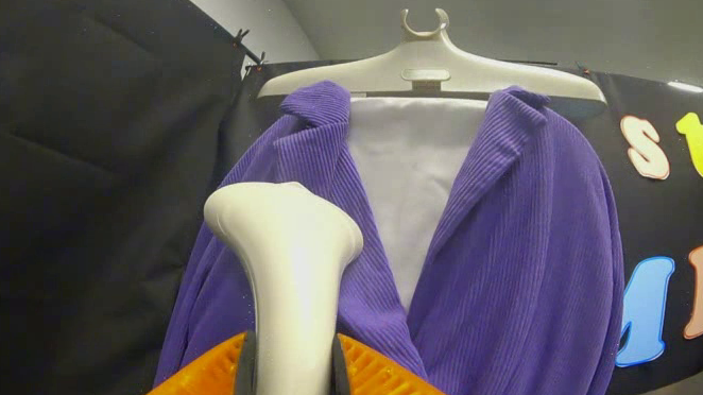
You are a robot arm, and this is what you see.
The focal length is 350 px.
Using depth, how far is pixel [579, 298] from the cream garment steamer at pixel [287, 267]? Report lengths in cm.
about 19.8 centimetres
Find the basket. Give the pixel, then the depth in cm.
not found
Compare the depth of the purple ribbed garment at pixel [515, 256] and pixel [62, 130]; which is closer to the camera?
the purple ribbed garment at pixel [515, 256]
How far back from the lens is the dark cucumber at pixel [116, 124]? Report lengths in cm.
dark cucumber not found
